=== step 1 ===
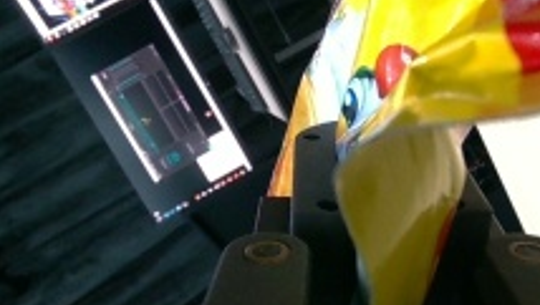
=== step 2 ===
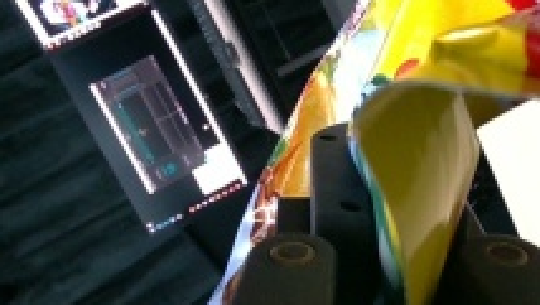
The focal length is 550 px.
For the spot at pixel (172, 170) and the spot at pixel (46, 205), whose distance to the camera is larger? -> The spot at pixel (46, 205).
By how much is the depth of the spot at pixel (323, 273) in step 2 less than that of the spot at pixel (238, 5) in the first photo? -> 1.17 meters.
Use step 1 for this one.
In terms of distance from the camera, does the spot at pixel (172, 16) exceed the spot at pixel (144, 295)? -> No.
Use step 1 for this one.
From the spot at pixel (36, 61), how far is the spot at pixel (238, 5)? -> 1.41 meters.
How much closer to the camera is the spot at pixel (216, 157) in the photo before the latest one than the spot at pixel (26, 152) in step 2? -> 0.48 meters.
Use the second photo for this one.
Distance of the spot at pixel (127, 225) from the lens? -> 2.43 meters.
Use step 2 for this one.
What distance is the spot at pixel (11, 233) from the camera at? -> 2.43 meters.
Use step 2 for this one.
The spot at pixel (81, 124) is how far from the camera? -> 2.37 meters.
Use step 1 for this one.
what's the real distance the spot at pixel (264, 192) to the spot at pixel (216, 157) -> 0.22 meters.
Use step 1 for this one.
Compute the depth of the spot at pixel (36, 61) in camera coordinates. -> 2.35 meters.
